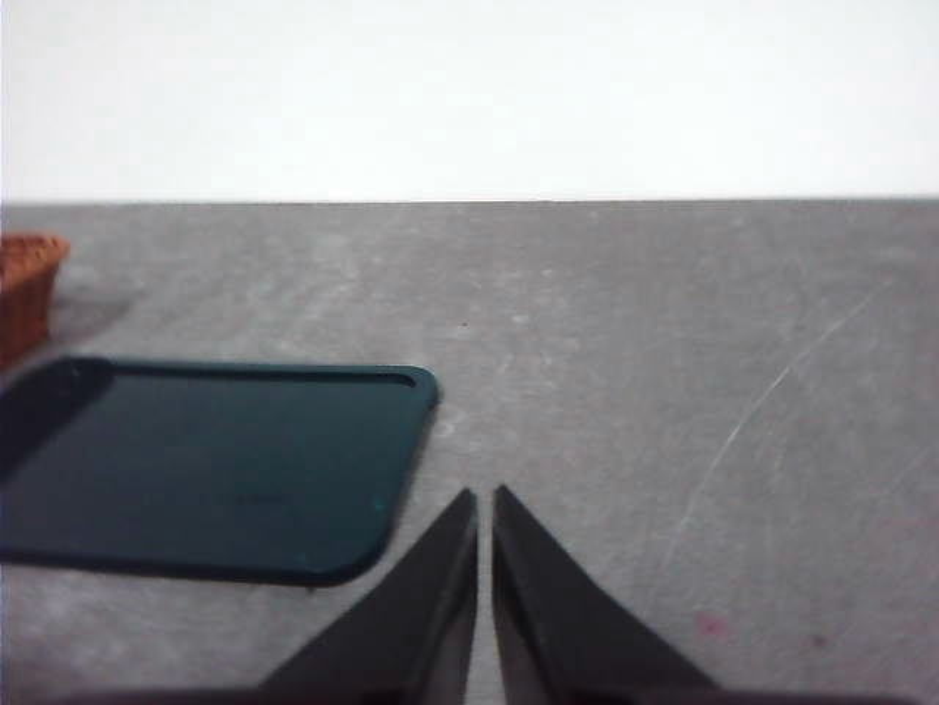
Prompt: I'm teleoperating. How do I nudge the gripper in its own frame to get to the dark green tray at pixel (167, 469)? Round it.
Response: left: 6 in; down: 4 in; forward: 8 in

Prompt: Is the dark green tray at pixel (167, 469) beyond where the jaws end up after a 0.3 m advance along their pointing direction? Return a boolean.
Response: false

